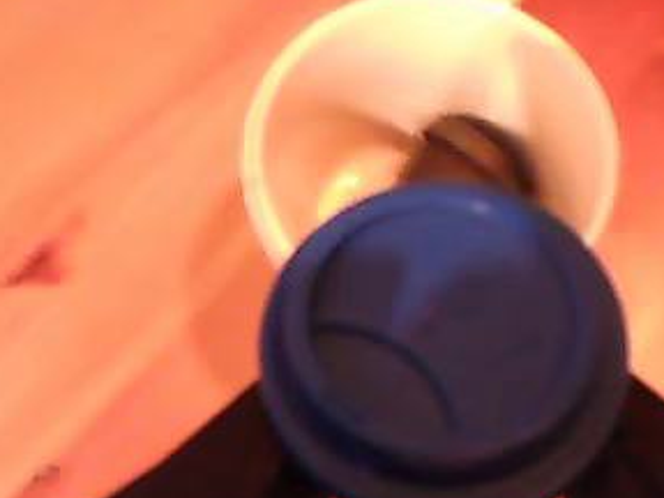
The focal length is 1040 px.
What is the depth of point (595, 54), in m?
0.33
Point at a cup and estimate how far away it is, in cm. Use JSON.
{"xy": [342, 104], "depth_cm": 27.3}
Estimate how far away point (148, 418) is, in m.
0.28
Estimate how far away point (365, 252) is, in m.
0.11
